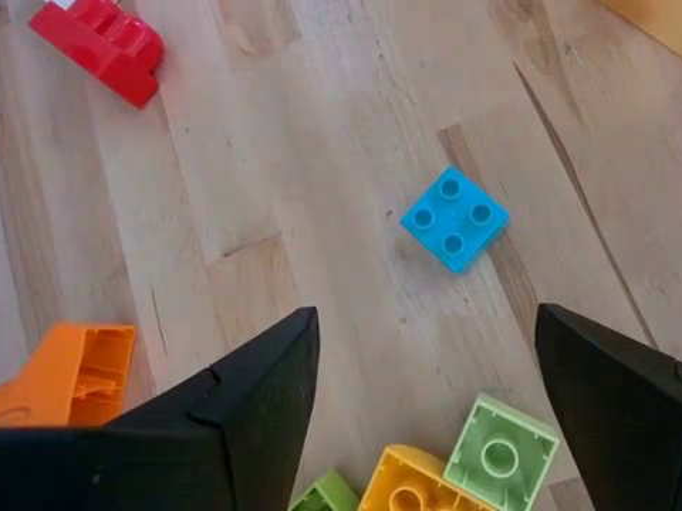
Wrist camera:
Of the light green block at pixel (502, 453) and the orange block at pixel (61, 375), which is closer to the fingertips on the gripper?
(a) the light green block (b) the orange block
a
From the yellow block at pixel (408, 484), is the orange block at pixel (61, 375) down or up in the frame?
(a) up (b) down
a
What horizontal direction, left or right, takes the orange block at pixel (61, 375) to the yellow block at pixel (408, 484) in this picture?
(a) right (b) left
a
The orange block at pixel (61, 375): which way does the blue block at pixel (452, 217) have to move to get there, right or left?
(a) left (b) right
a
If you start at the blue block at pixel (452, 217) and move toward the light green block at pixel (502, 453) in the picture, do you go down or up?
(a) down (b) up
a
